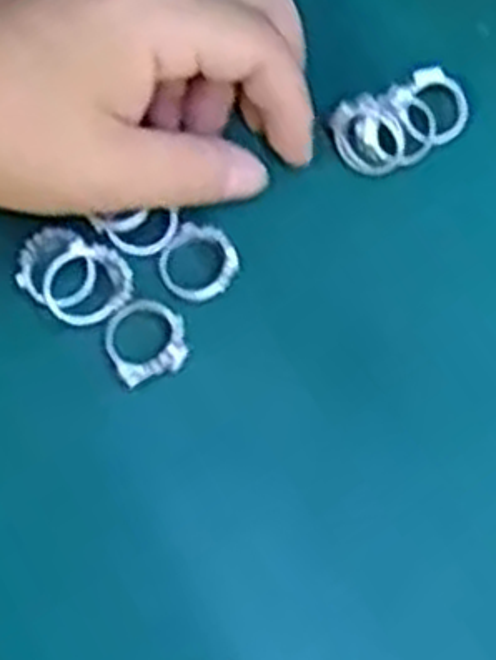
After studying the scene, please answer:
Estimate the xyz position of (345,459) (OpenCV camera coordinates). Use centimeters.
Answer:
(2.8, 3.7, 34.6)

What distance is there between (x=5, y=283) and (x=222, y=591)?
0.344 ft

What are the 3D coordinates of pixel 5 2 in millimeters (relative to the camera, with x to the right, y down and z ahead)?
(-65, -88, 313)

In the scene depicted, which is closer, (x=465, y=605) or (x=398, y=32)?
(x=465, y=605)

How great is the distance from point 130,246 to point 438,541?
12.1 cm

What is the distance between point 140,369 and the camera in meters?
0.338

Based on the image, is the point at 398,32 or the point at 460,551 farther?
the point at 398,32

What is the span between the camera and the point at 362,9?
1.235 feet

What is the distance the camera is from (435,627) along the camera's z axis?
333mm

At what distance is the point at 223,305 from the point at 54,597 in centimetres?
9.2

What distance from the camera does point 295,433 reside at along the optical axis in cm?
34.7

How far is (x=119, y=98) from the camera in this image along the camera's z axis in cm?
31.2

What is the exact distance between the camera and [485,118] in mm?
362

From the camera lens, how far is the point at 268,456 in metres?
0.346

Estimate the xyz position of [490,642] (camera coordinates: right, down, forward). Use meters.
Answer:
(0.066, 0.084, 0.331)

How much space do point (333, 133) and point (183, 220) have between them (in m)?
0.052

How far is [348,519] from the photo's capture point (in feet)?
1.125

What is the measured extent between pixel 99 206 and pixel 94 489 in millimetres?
79

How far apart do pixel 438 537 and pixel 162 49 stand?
15.6 cm

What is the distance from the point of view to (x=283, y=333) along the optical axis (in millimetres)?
351
